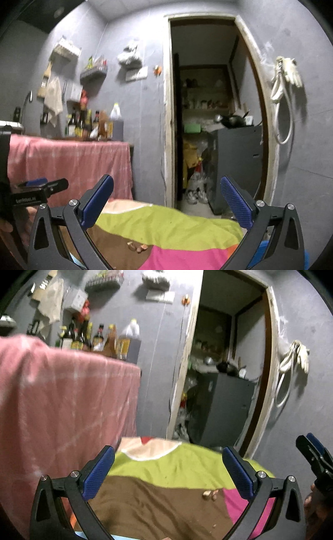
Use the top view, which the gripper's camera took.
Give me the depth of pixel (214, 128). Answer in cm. Approx. 180.9 centimeters
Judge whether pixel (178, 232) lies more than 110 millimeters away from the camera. Yes
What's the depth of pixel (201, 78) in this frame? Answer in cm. Approx. 199.3 centimeters
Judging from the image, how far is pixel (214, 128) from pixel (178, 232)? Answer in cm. Approx. 173.9 centimeters
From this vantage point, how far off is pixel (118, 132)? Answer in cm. Approx. 69.1 centimeters
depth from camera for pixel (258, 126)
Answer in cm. Approx. 96.3 centimeters
